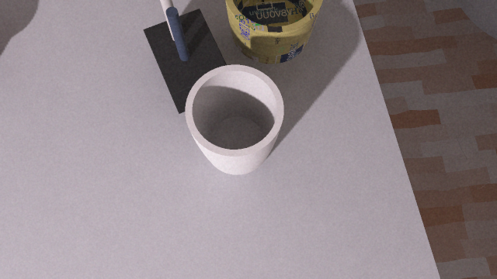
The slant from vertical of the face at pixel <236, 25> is 3°.
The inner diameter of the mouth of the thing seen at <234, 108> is 5 cm.
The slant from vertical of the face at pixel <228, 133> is 90°.
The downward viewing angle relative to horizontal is 72°.
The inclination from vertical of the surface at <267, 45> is 3°.
